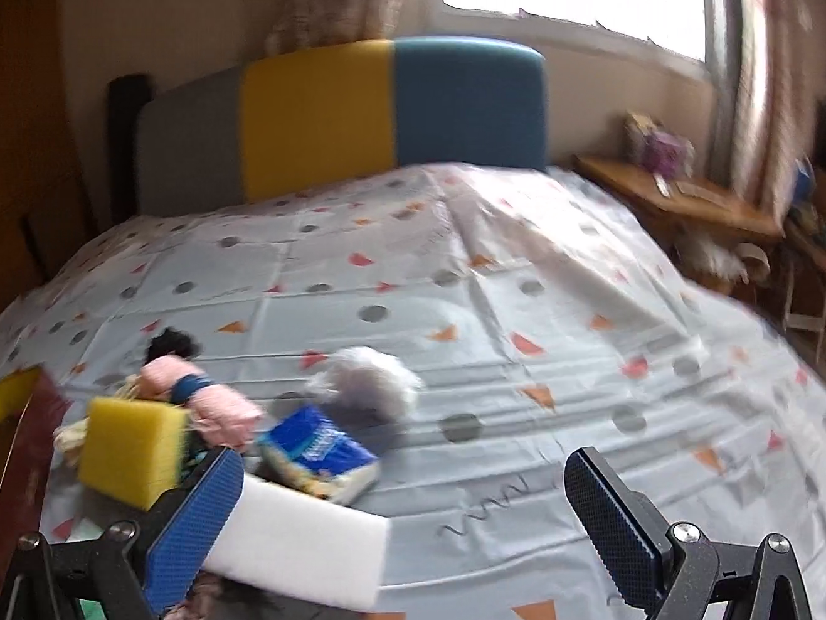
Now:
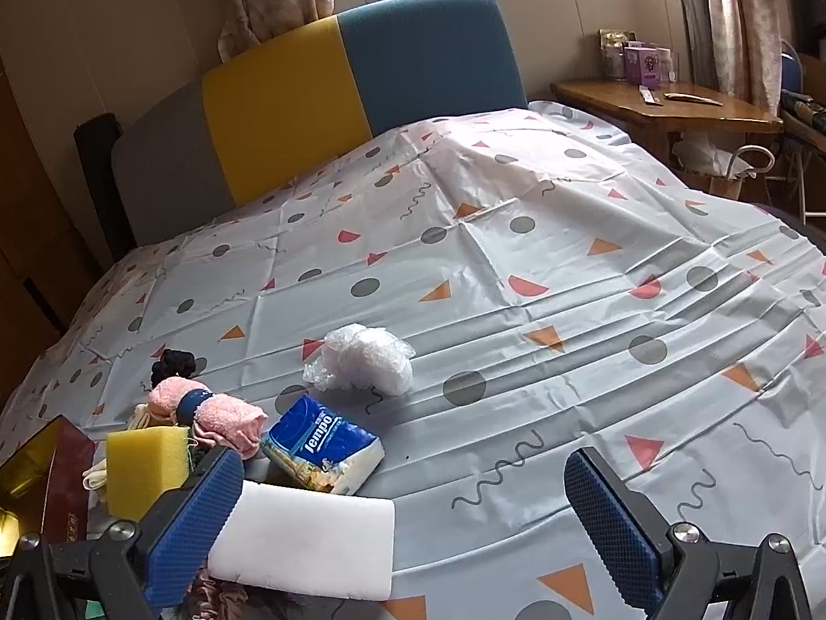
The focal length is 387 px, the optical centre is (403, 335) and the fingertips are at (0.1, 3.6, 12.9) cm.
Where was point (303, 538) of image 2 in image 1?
[299, 542]
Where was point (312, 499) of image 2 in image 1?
[311, 505]
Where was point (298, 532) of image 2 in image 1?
[294, 537]
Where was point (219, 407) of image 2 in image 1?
[217, 398]
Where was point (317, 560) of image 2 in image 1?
[309, 565]
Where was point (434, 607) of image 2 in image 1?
out of view
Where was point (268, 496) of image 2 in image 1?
[271, 496]
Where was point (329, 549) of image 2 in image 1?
[322, 556]
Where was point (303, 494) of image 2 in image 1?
[303, 499]
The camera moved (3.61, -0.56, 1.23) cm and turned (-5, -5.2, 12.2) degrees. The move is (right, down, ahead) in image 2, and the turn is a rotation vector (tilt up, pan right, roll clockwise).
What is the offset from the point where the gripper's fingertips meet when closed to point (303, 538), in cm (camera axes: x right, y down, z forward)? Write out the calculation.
In image 1: (299, 542)
Lens distortion: too large to triangulate
Depth by eye ≈ 17.1 cm
Right of the camera ≈ -5.0 cm
Down from the camera ≈ 10.2 cm
Offset = (right, down, depth) - fingertips = (-5.0, 10.2, 17.1) - (0.1, 3.6, 12.9) = (-5.1, 6.6, 4.2) cm
Between the fingers? no
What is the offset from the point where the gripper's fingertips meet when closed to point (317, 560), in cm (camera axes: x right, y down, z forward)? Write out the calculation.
In image 1: (309, 565)
Lens distortion: too large to triangulate
Depth by eye ≈ 16.7 cm
Right of the camera ≈ -4.3 cm
Down from the camera ≈ 11.3 cm
Offset = (right, down, depth) - fingertips = (-4.3, 11.3, 16.7) - (0.1, 3.6, 12.9) = (-4.4, 7.7, 3.8) cm
Between the fingers? no
